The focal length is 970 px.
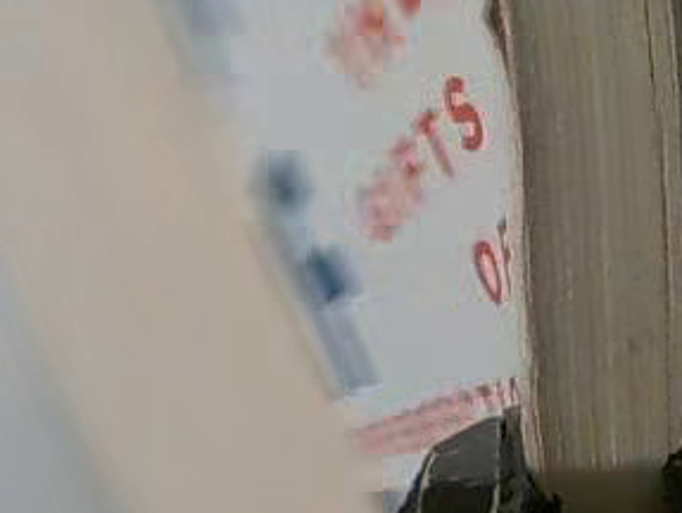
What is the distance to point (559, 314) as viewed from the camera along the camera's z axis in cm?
7.4

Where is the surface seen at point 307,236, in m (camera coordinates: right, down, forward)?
(-0.005, -0.003, 0.156)

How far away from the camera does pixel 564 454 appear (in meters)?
0.071

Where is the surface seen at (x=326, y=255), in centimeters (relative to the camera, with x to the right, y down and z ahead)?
(-0.2, 0.0, 15.2)

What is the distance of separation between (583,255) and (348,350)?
88 mm

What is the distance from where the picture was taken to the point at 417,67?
0.371 feet

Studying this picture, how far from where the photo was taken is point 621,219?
0.074m

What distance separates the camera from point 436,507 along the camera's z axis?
0.238 ft

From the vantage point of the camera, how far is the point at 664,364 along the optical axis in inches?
2.87

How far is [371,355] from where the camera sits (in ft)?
0.494

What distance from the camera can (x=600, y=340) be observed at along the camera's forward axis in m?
0.074

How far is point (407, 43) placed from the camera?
113 millimetres

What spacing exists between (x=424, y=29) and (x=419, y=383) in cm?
5.2

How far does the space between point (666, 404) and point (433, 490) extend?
0.019 meters

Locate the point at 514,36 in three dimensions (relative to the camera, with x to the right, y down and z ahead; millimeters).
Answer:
(13, -16, 73)
